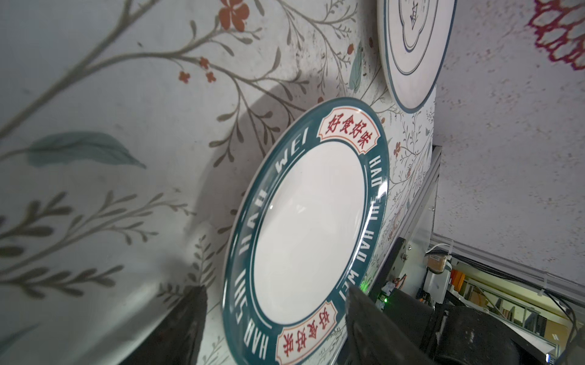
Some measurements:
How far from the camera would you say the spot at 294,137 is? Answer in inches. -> 4
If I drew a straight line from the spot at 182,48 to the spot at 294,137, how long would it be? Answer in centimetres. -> 6
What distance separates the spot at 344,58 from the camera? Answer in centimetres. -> 14
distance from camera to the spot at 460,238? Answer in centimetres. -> 55
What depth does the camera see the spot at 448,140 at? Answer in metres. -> 0.41
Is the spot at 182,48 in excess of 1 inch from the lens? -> Yes
